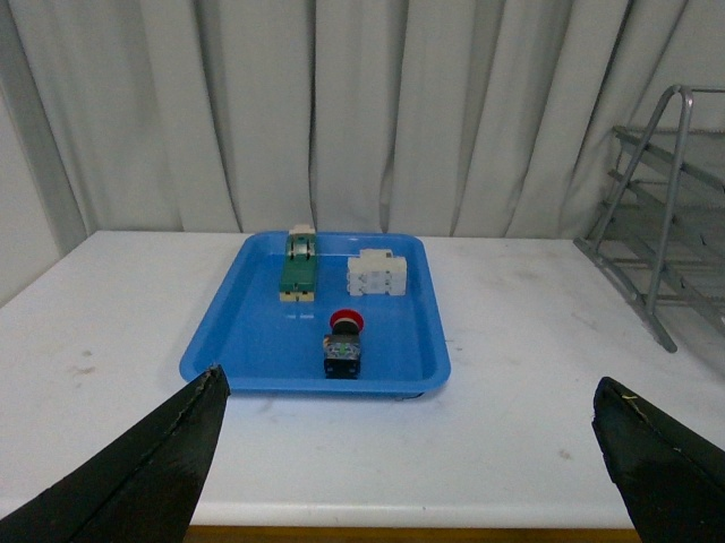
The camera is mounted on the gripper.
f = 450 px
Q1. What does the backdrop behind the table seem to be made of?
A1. Pale fabric, like a curtain

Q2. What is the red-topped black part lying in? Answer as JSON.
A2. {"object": "red-topped black part", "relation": "in", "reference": "blue tray"}

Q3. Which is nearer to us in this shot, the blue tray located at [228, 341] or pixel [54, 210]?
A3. the blue tray located at [228, 341]

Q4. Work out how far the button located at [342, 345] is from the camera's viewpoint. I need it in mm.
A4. 463 mm

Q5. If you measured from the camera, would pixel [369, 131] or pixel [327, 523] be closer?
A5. pixel [327, 523]

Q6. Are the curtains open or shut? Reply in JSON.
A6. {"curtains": "shut"}

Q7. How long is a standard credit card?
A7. A standard credit card is about 8.6 cm long.

